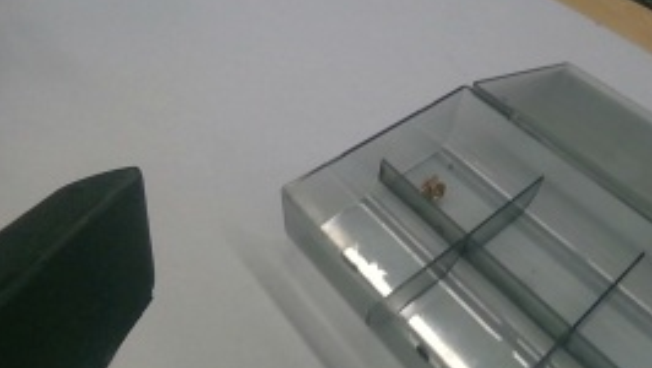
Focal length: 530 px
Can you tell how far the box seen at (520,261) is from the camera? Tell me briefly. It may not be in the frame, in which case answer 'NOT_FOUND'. Somewhere near 26.4 centimetres.
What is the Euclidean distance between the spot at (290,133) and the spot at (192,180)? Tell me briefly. It's about 6.4 centimetres.
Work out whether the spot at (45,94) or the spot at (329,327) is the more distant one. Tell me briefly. The spot at (45,94) is the more distant one.
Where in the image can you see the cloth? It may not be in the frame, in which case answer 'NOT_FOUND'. NOT_FOUND
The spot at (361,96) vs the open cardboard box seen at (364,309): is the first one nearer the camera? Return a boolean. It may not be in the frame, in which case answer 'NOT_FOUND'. NOT_FOUND
